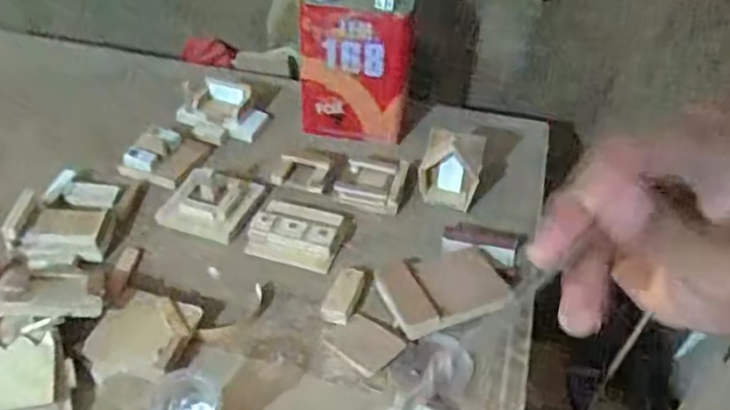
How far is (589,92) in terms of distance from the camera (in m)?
1.473

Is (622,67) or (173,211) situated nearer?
(173,211)

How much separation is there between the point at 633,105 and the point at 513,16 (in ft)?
1.182

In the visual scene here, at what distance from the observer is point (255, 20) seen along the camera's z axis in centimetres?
149.0

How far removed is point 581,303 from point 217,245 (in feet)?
2.623

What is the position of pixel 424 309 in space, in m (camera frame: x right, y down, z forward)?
(0.073, 0.130, 0.846)

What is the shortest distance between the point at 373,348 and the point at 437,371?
8.2 cm

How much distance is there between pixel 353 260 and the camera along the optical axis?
3.101 feet

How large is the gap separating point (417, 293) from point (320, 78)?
1.386 feet

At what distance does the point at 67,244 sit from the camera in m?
0.920

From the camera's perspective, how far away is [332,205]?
1.020 m

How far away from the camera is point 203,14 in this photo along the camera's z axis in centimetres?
150.9

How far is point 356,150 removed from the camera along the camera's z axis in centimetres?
116.4

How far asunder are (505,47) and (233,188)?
2.217ft

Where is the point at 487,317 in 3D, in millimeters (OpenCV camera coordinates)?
(153, 141, 851)

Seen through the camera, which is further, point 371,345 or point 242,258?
point 242,258

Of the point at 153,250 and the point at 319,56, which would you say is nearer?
the point at 153,250

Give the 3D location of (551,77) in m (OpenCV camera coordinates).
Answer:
(0.394, -0.270, 1.443)

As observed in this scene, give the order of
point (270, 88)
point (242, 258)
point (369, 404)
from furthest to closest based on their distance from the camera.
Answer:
point (270, 88), point (242, 258), point (369, 404)

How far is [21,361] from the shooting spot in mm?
740

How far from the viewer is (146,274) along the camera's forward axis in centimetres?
91.2

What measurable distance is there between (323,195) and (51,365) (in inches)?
17.48

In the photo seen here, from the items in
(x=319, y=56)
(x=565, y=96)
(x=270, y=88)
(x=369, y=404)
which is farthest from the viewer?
(x=565, y=96)
